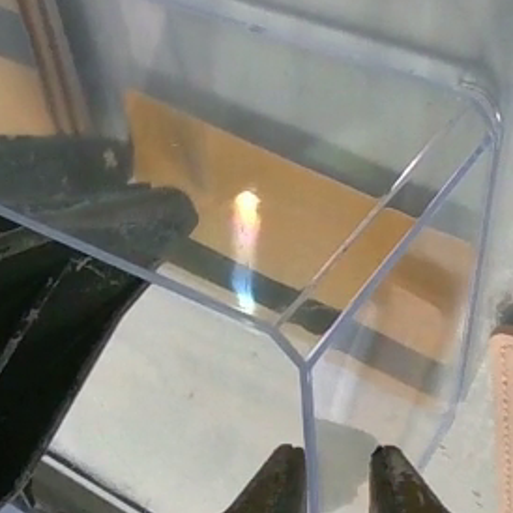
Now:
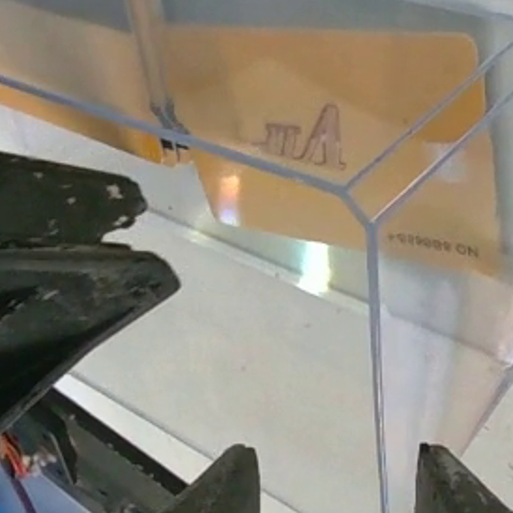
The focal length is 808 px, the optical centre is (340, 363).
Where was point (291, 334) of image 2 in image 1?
[237, 364]
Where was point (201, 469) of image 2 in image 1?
[160, 493]
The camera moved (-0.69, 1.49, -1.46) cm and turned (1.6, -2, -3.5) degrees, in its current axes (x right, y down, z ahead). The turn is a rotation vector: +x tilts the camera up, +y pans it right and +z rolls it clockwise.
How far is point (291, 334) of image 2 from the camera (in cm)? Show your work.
Match in image 1: (237, 364)
Lens distortion: small
With the camera's turn undone = (237, 364) rotated by (-1.6, 2, 3.5) degrees = (265, 381)
Parallax in y = 381 - 334 = 47 px
Pixels from centre = 381 - 363 = 18 px
Depth = (focal length × move down - pixels from centre × move ahead) / parallax = (808 × 1.49 - 18 × (-1.46)) / 47 = (1203.92 - (-26.28)) / 47 = 1230.2 / 47 = 26.2 cm
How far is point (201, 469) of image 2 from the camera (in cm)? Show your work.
Match in image 1: (160, 493)
Lens distortion: small
With the camera's turn undone = (160, 493) rotated by (-1.6, 2, 3.5) degrees = (180, 505)
Parallax in y = 505 - 469 = 36 px
Pixels from centre = 505 - 363 = 142 px
Depth = (focal length × move down - pixels from centre × move ahead) / parallax = (808 × 1.49 - 142 × (-1.46)) / 36 = (1203.92 - (-207.32)) / 36 = 1411.24 / 36 = 39.2 cm
